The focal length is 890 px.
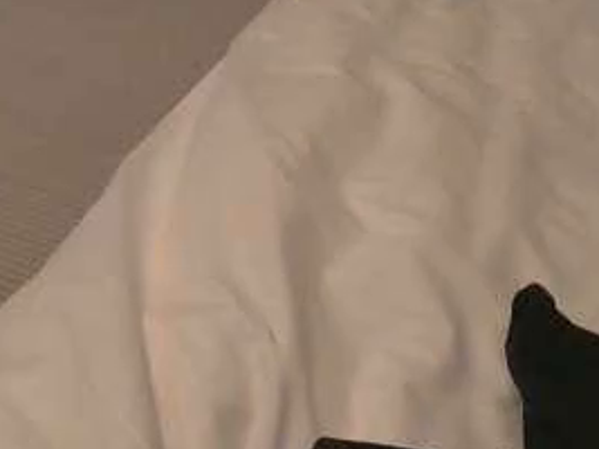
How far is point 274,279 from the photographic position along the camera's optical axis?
42.5 centimetres

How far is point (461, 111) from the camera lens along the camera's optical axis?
26.00 inches

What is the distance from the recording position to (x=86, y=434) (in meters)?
0.316

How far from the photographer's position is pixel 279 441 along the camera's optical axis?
35.4 centimetres

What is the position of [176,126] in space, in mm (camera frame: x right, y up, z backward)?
(-85, 66, -609)

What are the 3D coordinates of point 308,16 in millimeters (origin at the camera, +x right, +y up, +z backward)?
(7, 185, -813)

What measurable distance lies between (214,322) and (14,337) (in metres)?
0.087

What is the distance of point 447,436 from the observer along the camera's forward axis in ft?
1.255

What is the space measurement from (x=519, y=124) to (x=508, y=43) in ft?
0.602

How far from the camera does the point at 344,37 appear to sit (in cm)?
75.7

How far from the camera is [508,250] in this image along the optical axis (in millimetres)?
507

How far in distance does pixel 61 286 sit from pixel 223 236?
8.8 cm

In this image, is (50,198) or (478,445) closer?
(478,445)

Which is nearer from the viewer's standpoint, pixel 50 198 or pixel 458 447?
pixel 458 447

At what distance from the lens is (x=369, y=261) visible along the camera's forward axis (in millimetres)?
470

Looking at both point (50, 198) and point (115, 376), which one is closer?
point (115, 376)

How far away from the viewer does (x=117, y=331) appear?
0.376 metres

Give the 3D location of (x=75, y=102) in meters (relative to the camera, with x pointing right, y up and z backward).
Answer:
(-0.232, 0.125, -0.915)

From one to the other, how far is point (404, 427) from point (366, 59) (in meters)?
0.403

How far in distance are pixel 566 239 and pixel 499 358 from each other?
133 mm

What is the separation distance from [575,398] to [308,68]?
0.372 m
